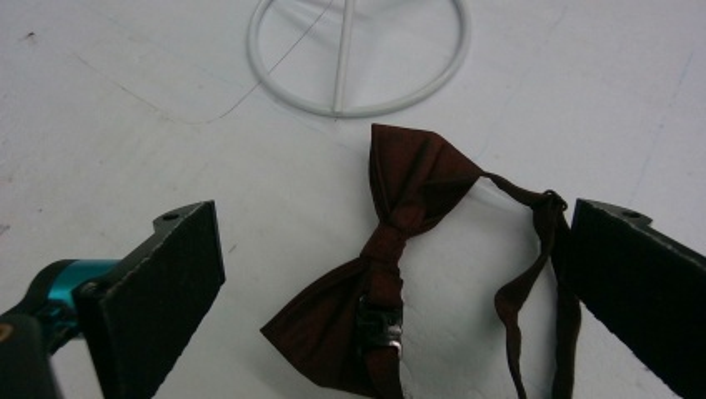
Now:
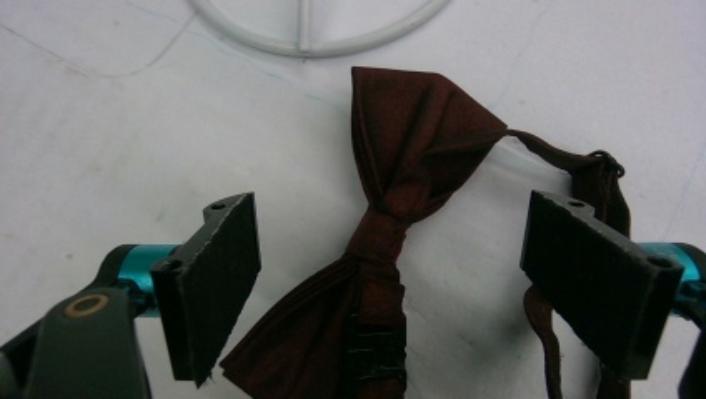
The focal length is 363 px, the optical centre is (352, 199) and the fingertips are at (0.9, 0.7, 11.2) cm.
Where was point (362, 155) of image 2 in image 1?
[376, 185]
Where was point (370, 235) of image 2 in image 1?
[379, 241]
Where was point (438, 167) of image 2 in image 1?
[432, 198]
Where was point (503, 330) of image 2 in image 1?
[480, 325]
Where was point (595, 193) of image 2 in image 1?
[547, 221]
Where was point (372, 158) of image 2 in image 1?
[383, 188]
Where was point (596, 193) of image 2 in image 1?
[548, 221]
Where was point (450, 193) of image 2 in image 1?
[440, 217]
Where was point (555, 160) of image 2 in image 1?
[519, 196]
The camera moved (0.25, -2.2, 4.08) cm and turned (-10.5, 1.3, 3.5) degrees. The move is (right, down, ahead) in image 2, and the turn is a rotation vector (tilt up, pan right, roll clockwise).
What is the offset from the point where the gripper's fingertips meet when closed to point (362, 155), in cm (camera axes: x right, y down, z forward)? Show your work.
In image 1: (376, 185)
Lens distortion: small
Without the rotation = (376, 185) rotated by (10.5, -1.3, -3.5) degrees = (365, 116)
Shift in y = 116 - 155 = -39 px
Pixels from centre = 116 - 199 = -83 px
Depth = (focal length * move down - pixels from centre * move ahead) / shift = (363 * (-2.2) - (-83) * 4.08) / (-39) = (-798.6 - (-338.64)) / (-39) = -459.96 / (-39) = 11.8 cm
Right of the camera = (x - centre x) * depth / focal length = (362 - 352) * 11.8 / 363 = 0.3 cm
Down from the camera = (y - centre y) * depth / focal length = (155 - 199) * 11.8 / 363 = -1.4 cm
Offset = (right, down, depth) - fingertips = (0.3, -1.4, 11.8) - (0.9, 0.7, 11.2) = (-0.6, -2.1, 0.6) cm
Between the fingers? maybe
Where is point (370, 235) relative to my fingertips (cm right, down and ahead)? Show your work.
In image 1: (379, 241)
Lens distortion: small
Without the rotation = (379, 241) rotated by (10.5, -1.3, -3.5) degrees = (371, 173)
Shift in y = 173 - 235 = -62 px
Pixels from centre = 173 - 199 = -26 px
Depth = (focal length * move down - pixels from centre * move ahead) / shift = (363 * (-2.2) - (-26) * 4.08) / (-62) = (-798.6 - (-106.08)) / (-62) = -692.52 / (-62) = 11.2 cm
Right of the camera = (x - centre x) * depth / focal length = (370 - 352) * 11.2 / 363 = 0.6 cm
Down from the camera = (y - centre y) * depth / focal length = (235 - 199) * 11.2 / 363 = 1.1 cm
Offset = (right, down, depth) - fingertips = (0.6, 1.1, 11.2) - (0.9, 0.7, 11.2) = (-0.3, 0.4, 0.0) cm
Between the fingers? yes
